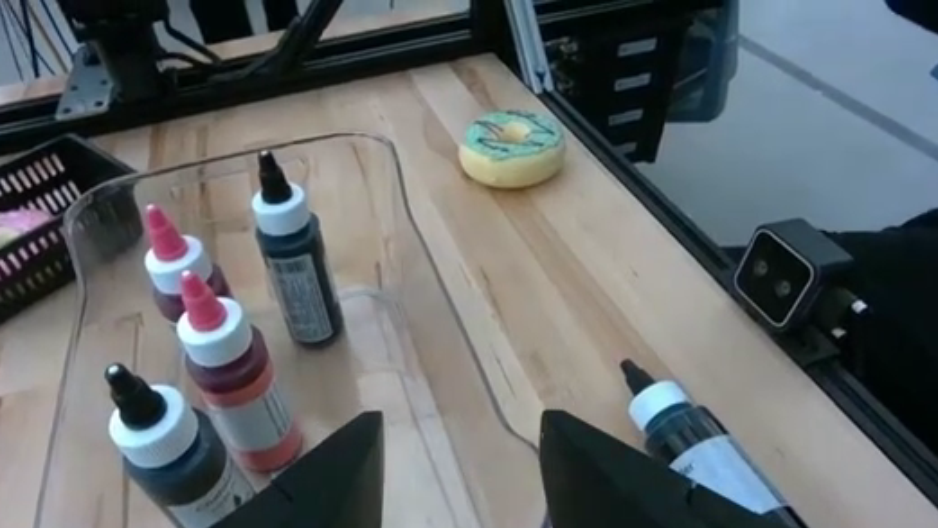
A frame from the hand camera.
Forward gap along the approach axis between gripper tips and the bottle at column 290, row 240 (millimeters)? 198 mm.
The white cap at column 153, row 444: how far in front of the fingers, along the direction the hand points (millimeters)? 81 mm.
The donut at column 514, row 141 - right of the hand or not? Yes.
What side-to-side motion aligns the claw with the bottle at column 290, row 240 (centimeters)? 7.4 cm to the left.
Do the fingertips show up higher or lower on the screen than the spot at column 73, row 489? Higher.
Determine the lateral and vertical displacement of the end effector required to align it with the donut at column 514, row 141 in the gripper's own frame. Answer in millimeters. 66 mm to the right, then 38 mm up.
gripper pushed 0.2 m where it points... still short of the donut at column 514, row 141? Yes.
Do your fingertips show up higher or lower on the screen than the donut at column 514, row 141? Lower.
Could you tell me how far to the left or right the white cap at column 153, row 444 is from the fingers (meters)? 0.102 m to the left.
